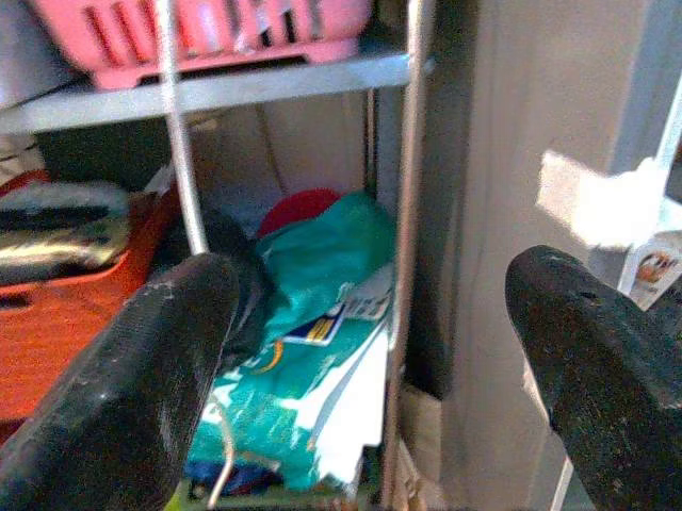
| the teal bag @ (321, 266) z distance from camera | 544mm. |
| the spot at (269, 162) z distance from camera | 700mm. |
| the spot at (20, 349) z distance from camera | 410mm. |
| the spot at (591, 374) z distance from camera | 67mm. |
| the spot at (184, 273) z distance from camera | 81mm. |
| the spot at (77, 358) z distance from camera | 62mm. |
